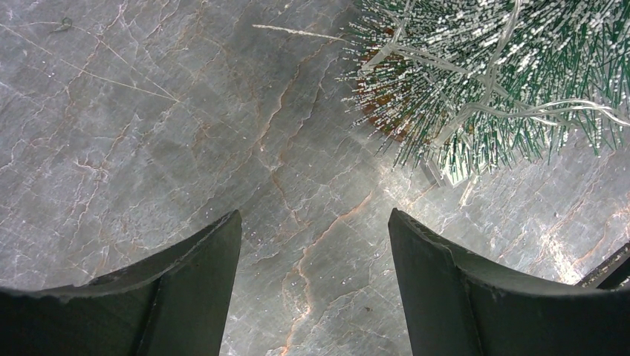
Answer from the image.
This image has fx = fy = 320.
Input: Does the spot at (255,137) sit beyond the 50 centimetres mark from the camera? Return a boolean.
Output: false
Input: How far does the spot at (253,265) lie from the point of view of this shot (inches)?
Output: 9 inches
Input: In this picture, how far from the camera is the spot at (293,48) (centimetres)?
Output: 23 centimetres
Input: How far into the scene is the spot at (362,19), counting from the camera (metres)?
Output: 0.24 metres
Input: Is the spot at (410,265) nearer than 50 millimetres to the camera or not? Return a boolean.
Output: false
